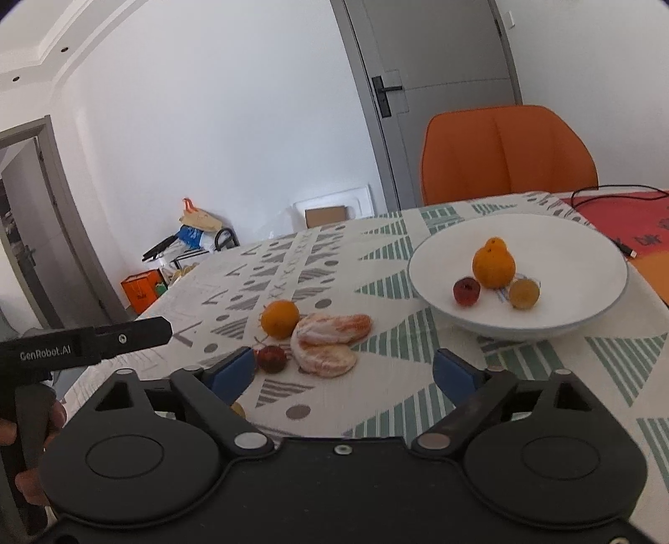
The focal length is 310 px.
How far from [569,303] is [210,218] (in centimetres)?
194.6

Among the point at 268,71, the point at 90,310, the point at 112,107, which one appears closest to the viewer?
the point at 268,71

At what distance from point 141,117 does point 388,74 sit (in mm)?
1665

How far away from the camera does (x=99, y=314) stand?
87.36 inches

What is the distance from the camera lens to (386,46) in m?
1.293

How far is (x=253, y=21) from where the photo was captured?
1289mm

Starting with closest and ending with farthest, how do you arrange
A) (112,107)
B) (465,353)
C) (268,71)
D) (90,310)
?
(465,353) < (268,71) < (112,107) < (90,310)

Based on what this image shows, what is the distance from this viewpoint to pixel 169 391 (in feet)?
0.251

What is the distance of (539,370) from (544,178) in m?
0.668

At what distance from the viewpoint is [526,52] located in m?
1.013

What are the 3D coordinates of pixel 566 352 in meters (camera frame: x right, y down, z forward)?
(0.163, 0.055, 0.180)

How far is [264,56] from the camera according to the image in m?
1.399

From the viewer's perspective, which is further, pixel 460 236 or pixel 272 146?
pixel 272 146

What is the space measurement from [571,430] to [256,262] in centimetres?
50.1

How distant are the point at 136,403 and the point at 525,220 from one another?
0.367m

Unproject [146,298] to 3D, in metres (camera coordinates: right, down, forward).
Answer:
(-1.603, 0.180, 2.176)

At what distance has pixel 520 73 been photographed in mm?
1166

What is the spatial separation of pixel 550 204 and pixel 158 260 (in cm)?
224.4

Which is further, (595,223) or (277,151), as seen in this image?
(277,151)

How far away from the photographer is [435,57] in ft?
4.208

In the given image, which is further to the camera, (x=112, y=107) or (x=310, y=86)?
(x=112, y=107)

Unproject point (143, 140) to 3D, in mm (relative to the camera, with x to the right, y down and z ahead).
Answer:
(-1404, -951, 1711)

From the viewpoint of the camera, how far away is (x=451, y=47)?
1.234 metres
